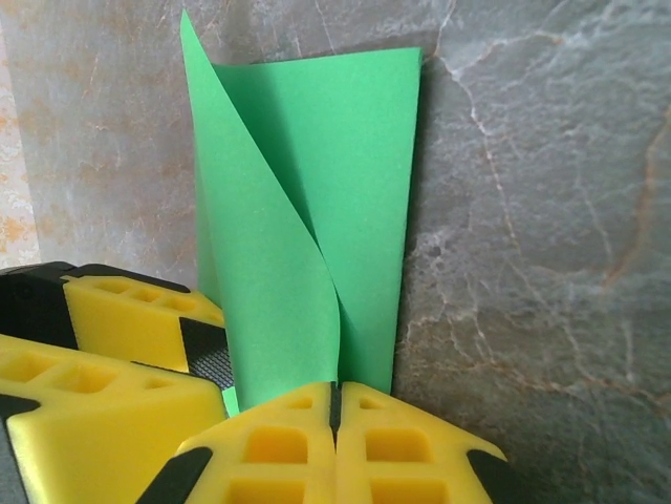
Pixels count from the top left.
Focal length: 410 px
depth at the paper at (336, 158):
8.3cm
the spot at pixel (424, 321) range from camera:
7.8cm
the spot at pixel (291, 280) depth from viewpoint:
9.5cm
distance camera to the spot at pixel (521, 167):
6.0cm
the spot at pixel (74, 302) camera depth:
12.8cm
